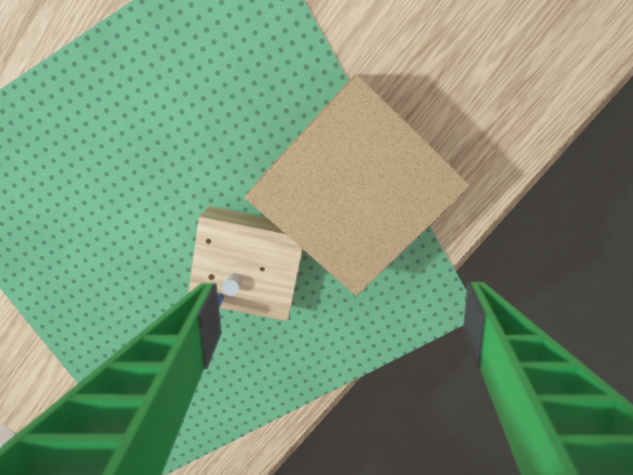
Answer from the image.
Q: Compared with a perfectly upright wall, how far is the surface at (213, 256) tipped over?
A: 90°
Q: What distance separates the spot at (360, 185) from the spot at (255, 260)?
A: 0.12m
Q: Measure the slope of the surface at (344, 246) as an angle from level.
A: 0°
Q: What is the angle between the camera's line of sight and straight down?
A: 18°
